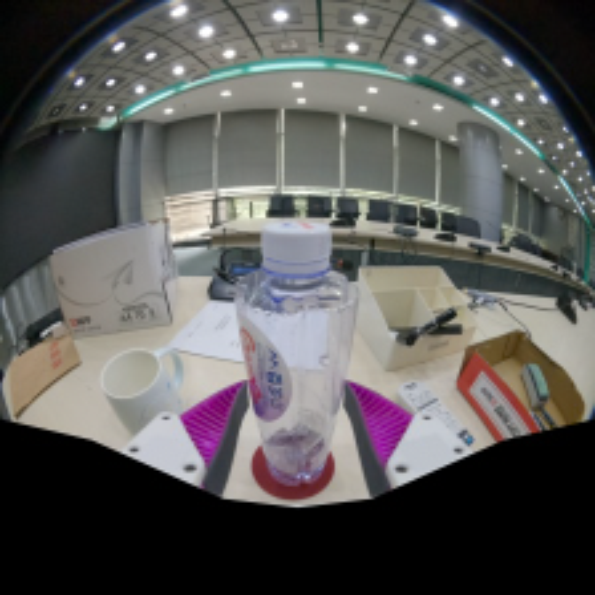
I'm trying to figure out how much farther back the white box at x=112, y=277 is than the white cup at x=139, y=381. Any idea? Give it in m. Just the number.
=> 0.13
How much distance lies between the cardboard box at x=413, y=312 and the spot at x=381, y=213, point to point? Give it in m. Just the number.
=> 4.73
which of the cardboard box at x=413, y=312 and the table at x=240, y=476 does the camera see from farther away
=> cardboard box
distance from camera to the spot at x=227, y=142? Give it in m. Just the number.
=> 4.05
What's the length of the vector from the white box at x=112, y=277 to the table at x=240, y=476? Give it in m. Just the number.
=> 0.42
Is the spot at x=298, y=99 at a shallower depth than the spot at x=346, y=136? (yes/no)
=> Yes
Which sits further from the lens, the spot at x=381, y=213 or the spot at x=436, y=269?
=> spot at x=381, y=213
